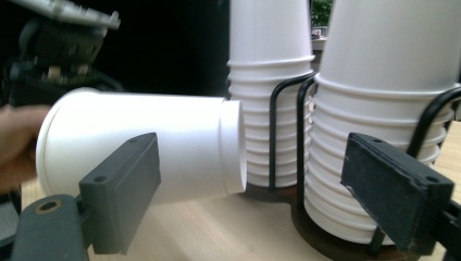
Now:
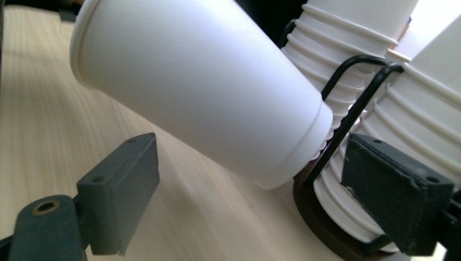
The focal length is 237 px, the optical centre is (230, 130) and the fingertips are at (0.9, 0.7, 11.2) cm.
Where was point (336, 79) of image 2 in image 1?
[274, 107]
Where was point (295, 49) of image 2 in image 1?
[237, 98]
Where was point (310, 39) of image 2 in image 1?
[243, 87]
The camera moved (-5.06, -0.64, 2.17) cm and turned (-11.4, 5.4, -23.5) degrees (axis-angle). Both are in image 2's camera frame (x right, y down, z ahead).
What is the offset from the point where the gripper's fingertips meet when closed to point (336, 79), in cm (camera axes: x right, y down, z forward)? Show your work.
Match in image 1: (274, 107)
Lens distortion: small
Corrected for the turn = (274, 107) rotated by (11.4, -5.4, 23.5) degrees = (268, 75)
Shift in x = 268 - 336 = -68 px
Pixels from centre = 268 - 230 = 38 px
Depth = (focal length · move right - pixels from centre · move ahead) / shift = (237 · (-5.06) - 38 · 2.17) / (-68) = (-1199.22 - 82.46) / (-68) = -1281.68 / (-68) = 18.8 cm
Right of the camera = (x - centre x) · depth / focal length = (336 - 230) · 18.8 / 237 = 8.4 cm
Down from the camera = (y - centre y) · depth / focal length = (79 - 130) · 18.8 / 237 = -4.0 cm
From the fingertips = (right, down, depth) - fingertips = (8.4, -4.0, 18.8) - (0.9, 0.7, 11.2) = (7.5, -4.7, 7.6) cm
Between the fingers? no
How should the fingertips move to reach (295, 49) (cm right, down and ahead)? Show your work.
Match in image 1: (237, 98)
Lens distortion: small
Corrected for the turn = (237, 98) rotated by (11.4, -5.4, 23.5) degrees = (238, 51)
Shift in x = 238 - 295 = -57 px
Pixels from centre = 238 - 230 = 8 px
Depth = (focal length · move right - pixels from centre · move ahead) / shift = (237 · (-5.06) - 8 · 2.17) / (-57) = (-1199.22 - 17.36) / (-57) = -1216.58 / (-57) = 21.3 cm
Right of the camera = (x - centre x) · depth / focal length = (295 - 230) · 21.3 / 237 = 5.8 cm
Down from the camera = (y - centre y) · depth / focal length = (49 - 130) · 21.3 / 237 = -7.3 cm
From the fingertips = (right, down, depth) - fingertips = (5.8, -7.3, 21.3) - (0.9, 0.7, 11.2) = (4.9, -8.0, 10.1) cm
Between the fingers? no
